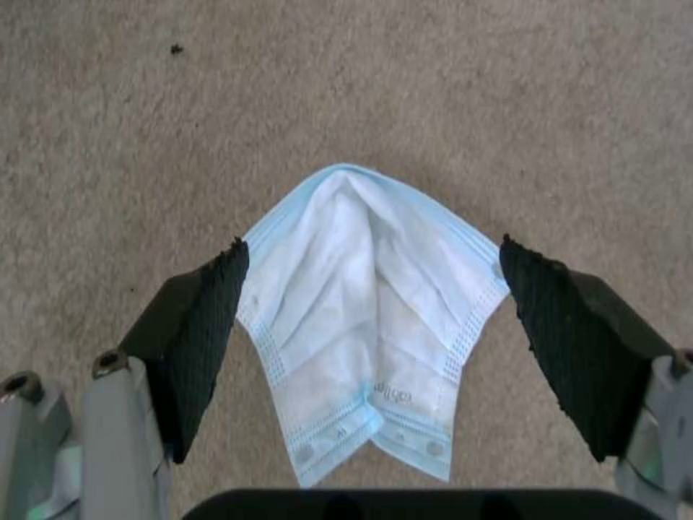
1. I want to know how far the pale blue face mask @ (368, 311) is from the camera.
[a] 6.2 in
[b] 12.1 in
[a] 6.2 in
2. Distance of the point at (587, 262) from the lens?
[a] 7.1 in
[b] 3.3 in
[a] 7.1 in
3. How far does the camera sit from the point at (297, 335)?
[a] 6.2 in
[b] 13.3 in
[c] 9.1 in
[a] 6.2 in
4. I want to know how far the point at (268, 159) is from the camera.
[a] 3.7 in
[b] 1.0 in
[c] 7.0 in
[d] 1.9 in
[c] 7.0 in
5. What is the direct line distance between the point at (297, 335) and the pale blue face mask @ (368, 311)?
[a] 2.8 in
[b] 1.3 in
[b] 1.3 in
6. how far away is the point at (284, 102) from the camera in this shot
[a] 7.1 in
[b] 10.8 in
[a] 7.1 in
7. camera to the point at (436, 180) distance pls
[a] 22.3 in
[b] 4.0 in
[c] 7.1 in
[d] 12.6 in
[c] 7.1 in
8. distance camera the point at (69, 112)
[a] 3.8 in
[b] 12.8 in
[c] 7.0 in
[c] 7.0 in
